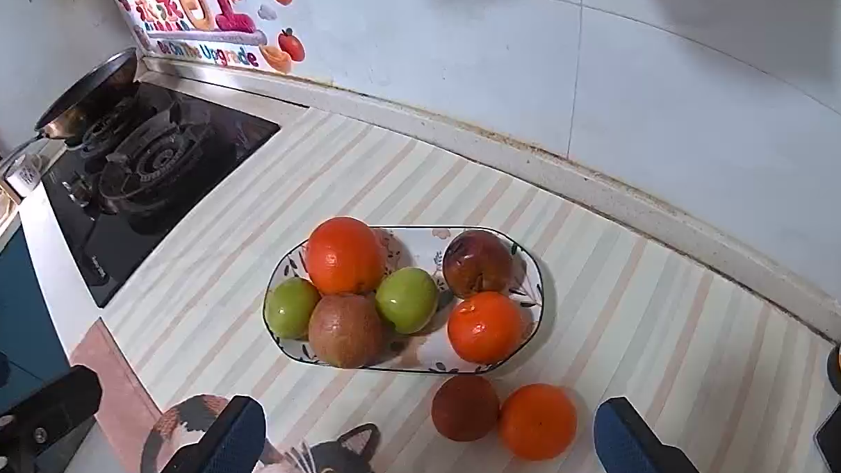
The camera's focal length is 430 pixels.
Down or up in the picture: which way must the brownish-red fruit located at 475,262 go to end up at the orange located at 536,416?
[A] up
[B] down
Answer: [B] down
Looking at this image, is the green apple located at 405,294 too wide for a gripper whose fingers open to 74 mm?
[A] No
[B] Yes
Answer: [A] No
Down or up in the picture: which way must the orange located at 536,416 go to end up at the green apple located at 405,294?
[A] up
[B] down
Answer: [A] up
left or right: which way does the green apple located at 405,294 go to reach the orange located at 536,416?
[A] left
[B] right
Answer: [B] right
